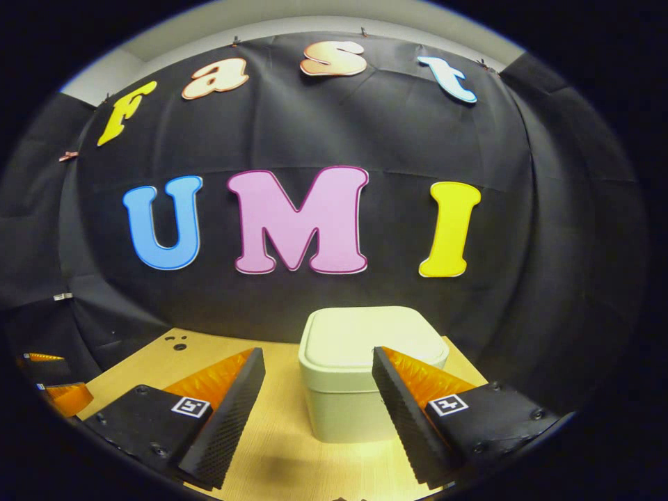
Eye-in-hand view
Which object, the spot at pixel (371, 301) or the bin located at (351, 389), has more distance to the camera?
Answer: spot at pixel (371, 301)
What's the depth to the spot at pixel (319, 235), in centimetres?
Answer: 53.3
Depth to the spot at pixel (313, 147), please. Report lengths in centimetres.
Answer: 47.3
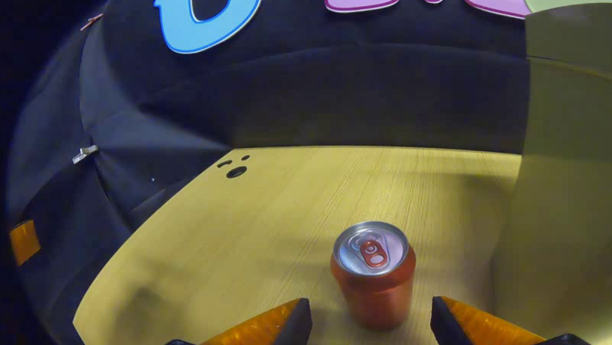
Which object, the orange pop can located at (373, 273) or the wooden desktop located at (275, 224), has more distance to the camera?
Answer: wooden desktop
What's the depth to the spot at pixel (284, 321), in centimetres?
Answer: 10.8
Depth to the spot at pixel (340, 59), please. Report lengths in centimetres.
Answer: 37.1
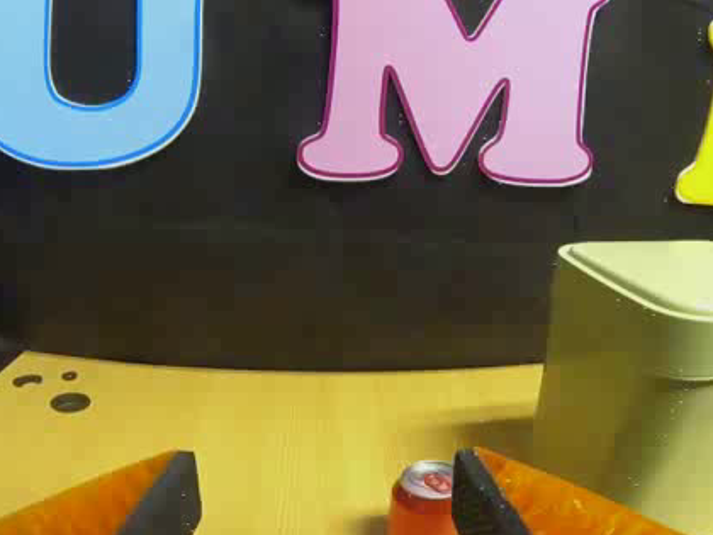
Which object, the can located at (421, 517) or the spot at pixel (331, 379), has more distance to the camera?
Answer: spot at pixel (331, 379)
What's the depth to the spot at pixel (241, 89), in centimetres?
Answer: 54.1
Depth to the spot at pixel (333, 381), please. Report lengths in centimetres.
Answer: 75.5
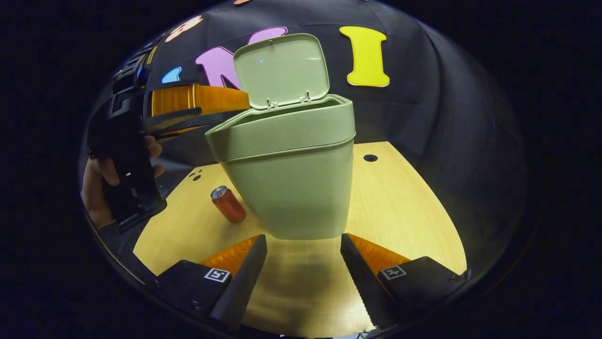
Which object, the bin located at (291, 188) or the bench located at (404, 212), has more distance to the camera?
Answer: bench
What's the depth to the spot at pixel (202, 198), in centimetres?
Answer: 51.3
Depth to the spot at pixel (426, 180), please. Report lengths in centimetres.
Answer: 55.6
